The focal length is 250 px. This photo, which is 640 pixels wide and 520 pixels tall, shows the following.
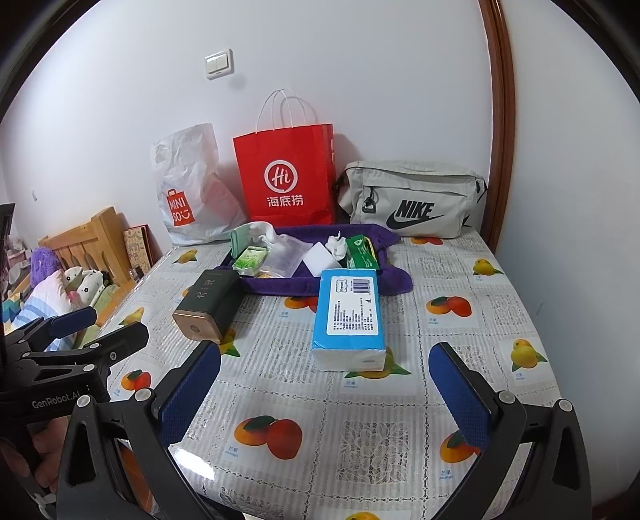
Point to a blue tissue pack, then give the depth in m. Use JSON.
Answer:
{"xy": [349, 315], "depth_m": 0.319}

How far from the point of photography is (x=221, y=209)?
59.2 centimetres

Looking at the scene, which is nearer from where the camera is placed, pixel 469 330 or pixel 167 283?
pixel 469 330

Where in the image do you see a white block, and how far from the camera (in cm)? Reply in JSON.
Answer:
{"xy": [320, 260], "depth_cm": 45.5}

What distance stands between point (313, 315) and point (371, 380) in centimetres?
15.1

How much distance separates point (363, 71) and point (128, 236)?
1.09 m

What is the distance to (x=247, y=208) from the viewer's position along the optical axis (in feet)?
2.10

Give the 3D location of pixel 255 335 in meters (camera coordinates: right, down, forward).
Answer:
(-0.113, 0.102, 0.378)

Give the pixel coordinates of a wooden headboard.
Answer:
[92, 239]

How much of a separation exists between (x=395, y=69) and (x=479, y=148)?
33.4cm

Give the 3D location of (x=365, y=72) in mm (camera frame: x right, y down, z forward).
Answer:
(107, -529, 489)

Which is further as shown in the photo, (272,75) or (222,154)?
(222,154)

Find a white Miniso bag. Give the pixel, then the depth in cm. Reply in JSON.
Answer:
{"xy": [187, 187], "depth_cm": 51.9}

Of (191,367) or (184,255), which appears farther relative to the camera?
(184,255)

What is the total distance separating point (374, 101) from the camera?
53.5cm

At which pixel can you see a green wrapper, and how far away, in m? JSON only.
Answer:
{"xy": [362, 249], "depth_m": 0.475}

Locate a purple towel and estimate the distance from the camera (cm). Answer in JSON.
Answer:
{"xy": [287, 286], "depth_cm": 43.0}

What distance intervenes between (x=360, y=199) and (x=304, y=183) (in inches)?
5.57

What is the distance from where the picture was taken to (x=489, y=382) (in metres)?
0.26

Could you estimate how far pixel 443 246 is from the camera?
548 mm

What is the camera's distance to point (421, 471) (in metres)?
0.19

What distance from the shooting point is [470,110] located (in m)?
0.50

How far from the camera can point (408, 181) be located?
0.54 meters
